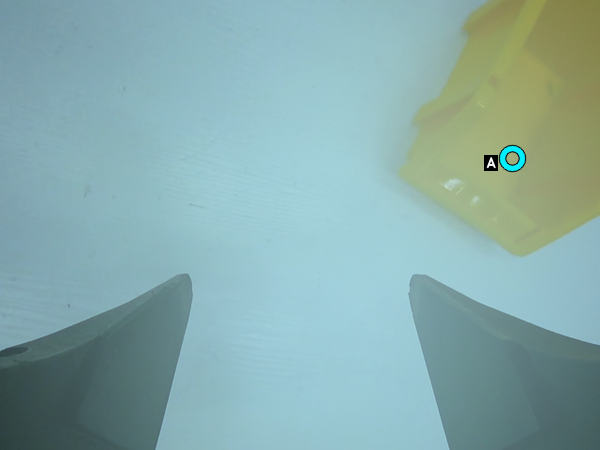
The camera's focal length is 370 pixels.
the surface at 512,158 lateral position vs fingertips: 17 cm right
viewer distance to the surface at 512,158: 30 cm
